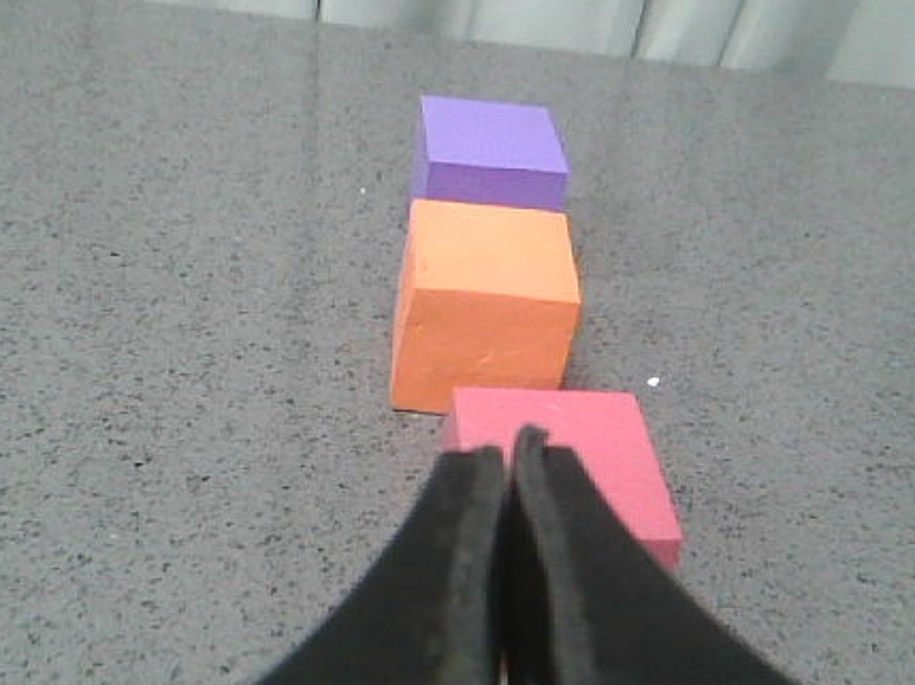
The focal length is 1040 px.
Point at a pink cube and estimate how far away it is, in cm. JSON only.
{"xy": [600, 423], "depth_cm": 32.1}
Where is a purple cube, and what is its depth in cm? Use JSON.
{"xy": [487, 152], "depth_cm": 45.0}
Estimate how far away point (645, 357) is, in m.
0.449
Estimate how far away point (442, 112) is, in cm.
47.6
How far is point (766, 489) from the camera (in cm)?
39.5
